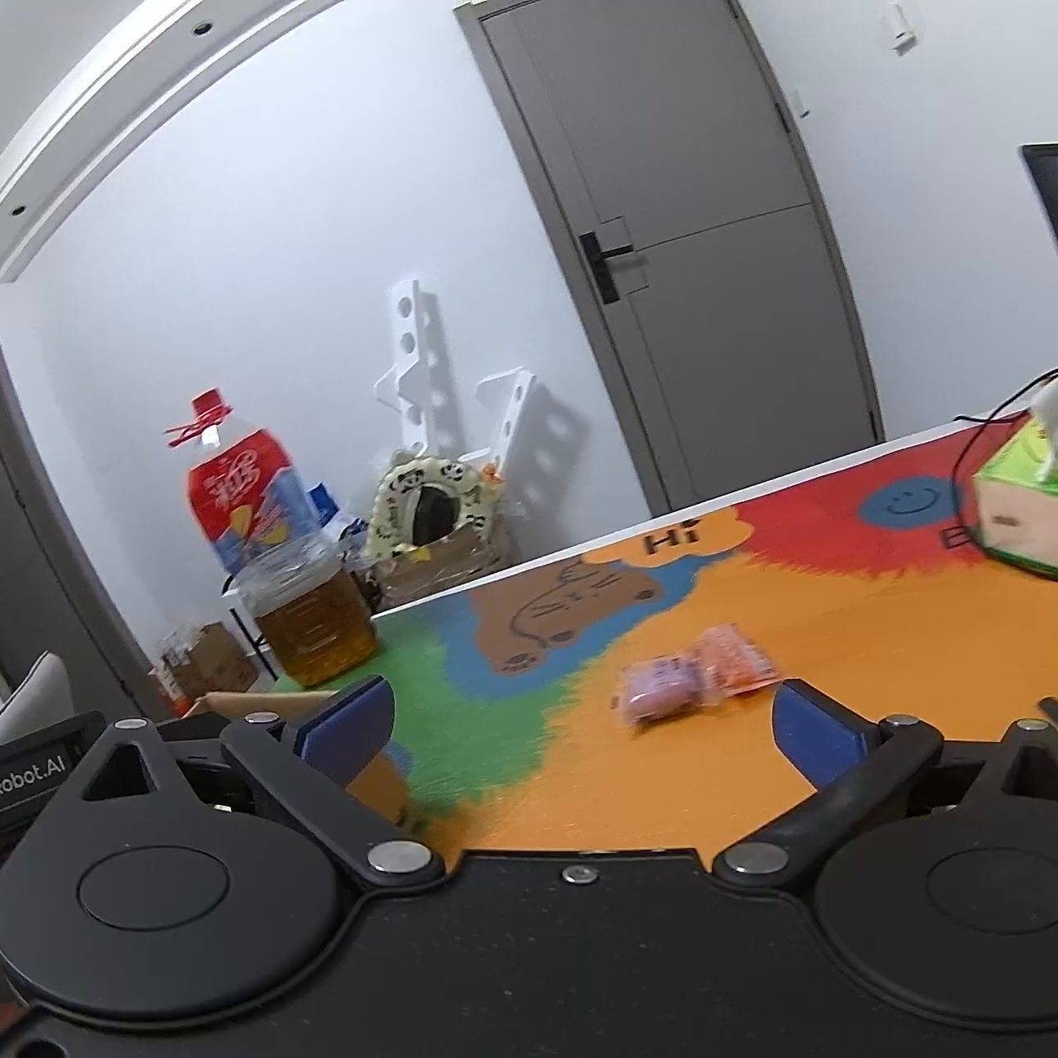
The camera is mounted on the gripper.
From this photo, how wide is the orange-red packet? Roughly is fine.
Somewhere near 0.04 m.

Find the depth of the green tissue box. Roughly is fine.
Approximately 0.29 m.

